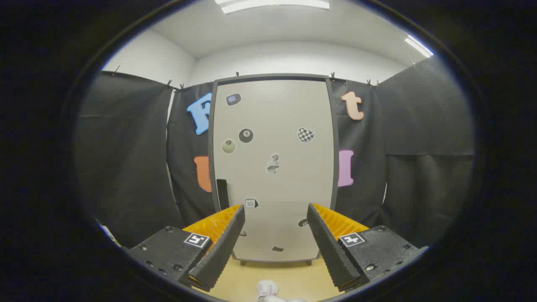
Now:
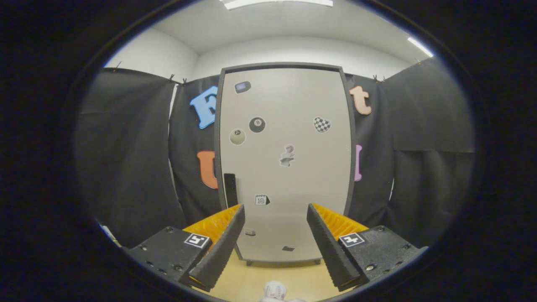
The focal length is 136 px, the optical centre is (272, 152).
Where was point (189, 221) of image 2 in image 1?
[187, 222]
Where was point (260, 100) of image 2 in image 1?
[249, 112]
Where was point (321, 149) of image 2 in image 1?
[304, 158]
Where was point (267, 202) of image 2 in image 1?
[256, 205]
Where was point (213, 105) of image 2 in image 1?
[208, 113]
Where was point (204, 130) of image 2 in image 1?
[200, 136]
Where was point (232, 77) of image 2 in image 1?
[224, 89]
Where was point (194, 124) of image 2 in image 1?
[190, 130]
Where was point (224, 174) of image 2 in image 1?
[216, 180]
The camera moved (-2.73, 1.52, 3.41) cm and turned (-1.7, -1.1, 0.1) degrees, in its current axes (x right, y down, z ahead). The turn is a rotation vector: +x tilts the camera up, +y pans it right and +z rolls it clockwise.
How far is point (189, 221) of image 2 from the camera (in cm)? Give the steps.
In image 1: (187, 222)
Lens distortion: too large to triangulate
Estimated depth ≈ 72.2 cm
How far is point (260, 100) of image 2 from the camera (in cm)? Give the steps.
In image 1: (249, 112)
Lens distortion: too large to triangulate
Estimated depth ≈ 33.3 cm
